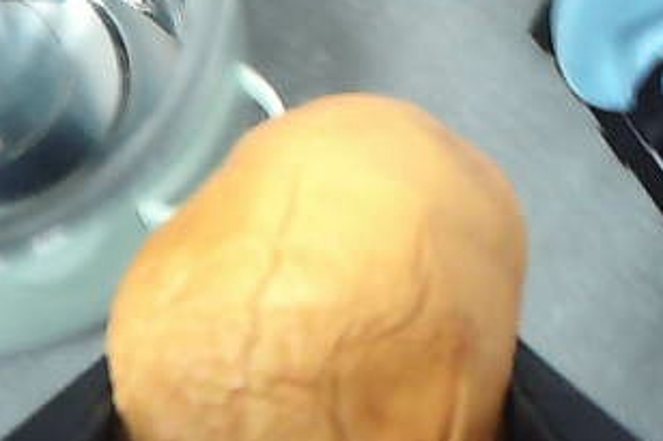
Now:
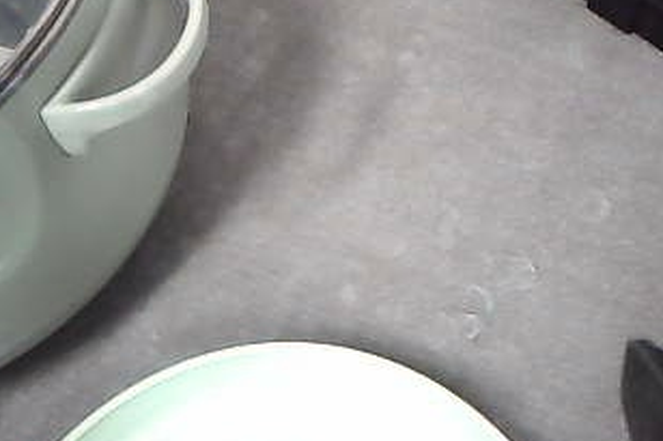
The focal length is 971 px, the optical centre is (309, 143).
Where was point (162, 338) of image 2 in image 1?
hidden
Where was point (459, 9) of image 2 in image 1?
[492, 99]
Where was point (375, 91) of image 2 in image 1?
hidden
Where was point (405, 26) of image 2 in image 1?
[442, 102]
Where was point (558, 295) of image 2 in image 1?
hidden
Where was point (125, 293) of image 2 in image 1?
hidden
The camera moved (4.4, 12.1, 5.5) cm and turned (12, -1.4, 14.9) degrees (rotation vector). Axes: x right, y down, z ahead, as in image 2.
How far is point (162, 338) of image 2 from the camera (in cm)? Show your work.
In image 1: hidden, so can't triangulate
Depth ~ 38.2 cm
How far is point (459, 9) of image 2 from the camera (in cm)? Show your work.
In image 1: (492, 99)
Lens distortion: small
Corrected for the turn = (492, 99) rotated by (-12, 1.4, -14.9) degrees = (527, 252)
Shift in y = 252 - 9 = 243 px
Pixels from centre = 252 - 143 = 109 px
Depth = (focal length * move down - pixels from centre * move ahead) / shift = (971 * 12.1 - 109 * 5.5) / 243 = (11749.1 - 599.5) / 243 = 11149.6 / 243 = 45.9 cm
